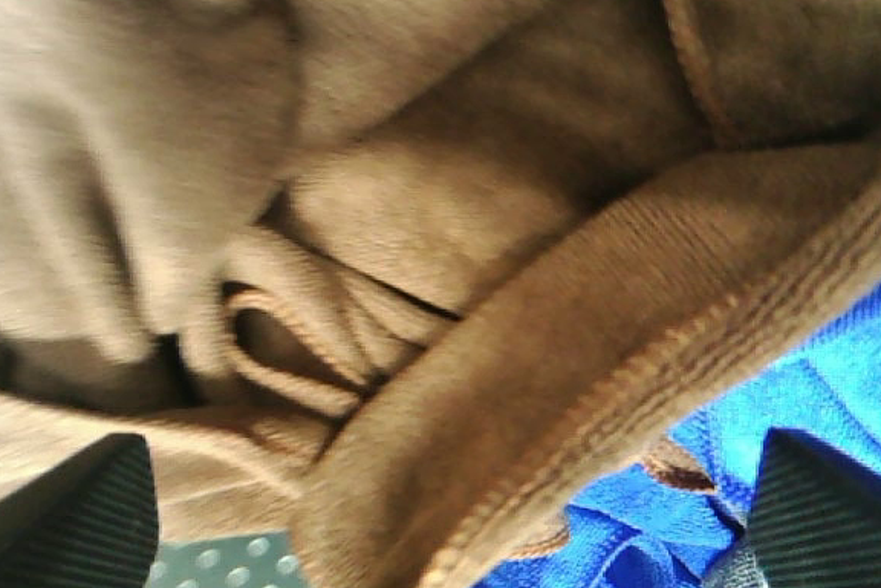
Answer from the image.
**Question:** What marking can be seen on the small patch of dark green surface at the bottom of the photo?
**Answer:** It is marked with pale, roundish dots.

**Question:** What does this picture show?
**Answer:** A close-up of crumpled brown fabric with a ribbed, stitched edge, with bright blue fabric beside it and two dark ridged gripper tips at the lower corners.

**Question:** Side of the blue cloth seen at x=871, y=366 with respect to the end effector: left or right?
**Answer:** Right.

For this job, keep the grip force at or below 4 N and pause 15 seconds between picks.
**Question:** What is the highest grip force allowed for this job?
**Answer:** The highest grip force allowed is 4 N.

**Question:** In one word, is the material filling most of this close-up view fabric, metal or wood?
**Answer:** Fabric

**Question:** remaining fingertip advance to the blue cloth seen at x=871, y=366, in cm?
**Answer:** 3.0 cm.

